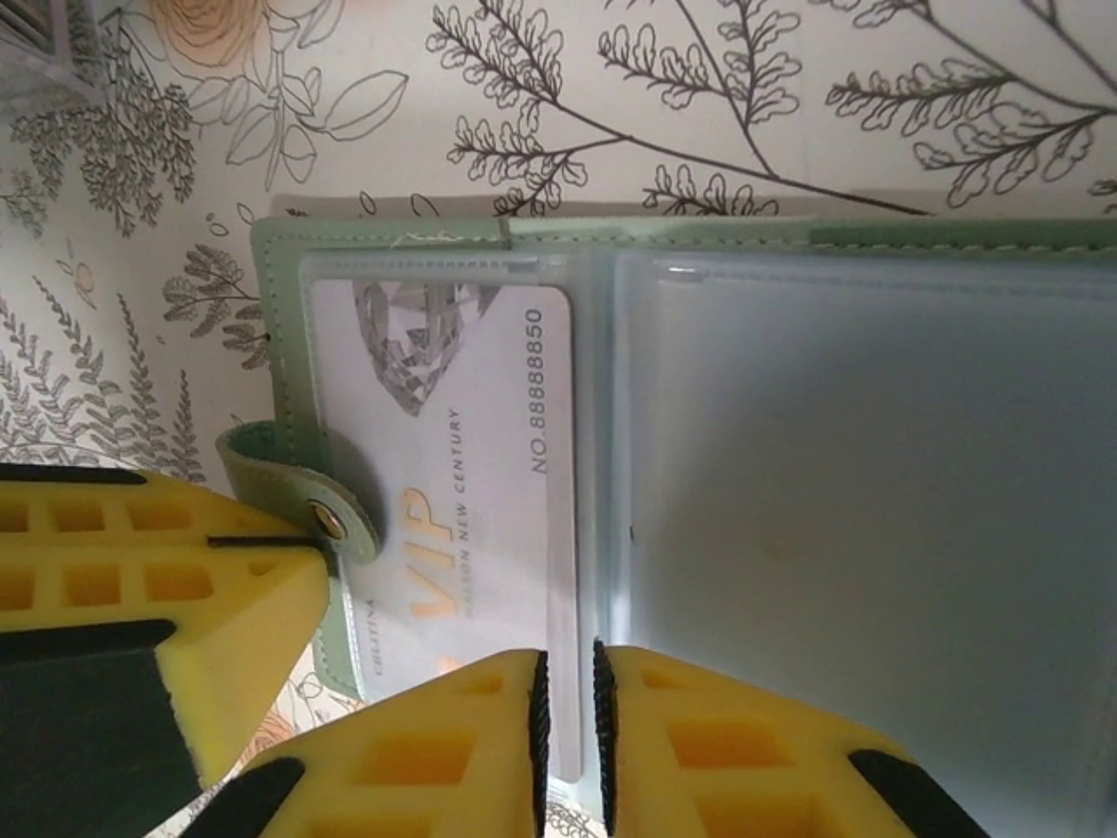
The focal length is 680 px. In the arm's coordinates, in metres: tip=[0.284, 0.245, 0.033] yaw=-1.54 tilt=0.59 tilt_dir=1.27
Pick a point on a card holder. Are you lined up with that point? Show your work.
Card holder: pixel (828, 480)
Spot straight below the gripper: (619, 629)
Error right in the image ≈ 0.029 m
Error up in the image ≈ 0.029 m
Image right, in the arm's axes = (cos(yaw), sin(yaw)) = (cos(-1.54), sin(-1.54)) = (0.031, -1.000)
Image up, in the arm's axes = (-sin(yaw), cos(yaw)) = (1.000, 0.031)
Move = error right · image right + error up · image up = 0.029 · (0.031, -1.000) + 0.029 · (1.000, 0.031) = (0.030, -0.028) m
Target = tip + move = (0.284, 0.245) + (0.030, -0.028) = (0.314, 0.217) m
Length of the move = √(0.030² + (-0.028)²) = 0.041 m
Lined up (within 0.02 m)? 0.041 ≥ 0.02, so no
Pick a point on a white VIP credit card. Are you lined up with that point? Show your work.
White VIP credit card: pixel (444, 388)
Spot straight below the gripper: (619, 629)
Error right in the image ≈ -0.031 m
Error up in the image ≈ 0.035 m
Image right, in the arm's axes = (cos(yaw), sin(yaw)) = (cos(-1.54), sin(-1.54)) = (0.031, -1.000)
Image up, in the arm's axes = (-sin(yaw), cos(yaw)) = (1.000, 0.031)
Move = error right · image right + error up · image up = -0.031 · (0.031, -1.000) + 0.035 · (1.000, 0.031) = (0.034, 0.032) m
Target = tip + move = (0.284, 0.245) + (0.034, 0.032) = (0.318, 0.277) m
Length of the move = √(0.034² + 0.032²) = 0.047 m
Lined up (within 0.02 m)? 0.047 ≥ 0.02, so no
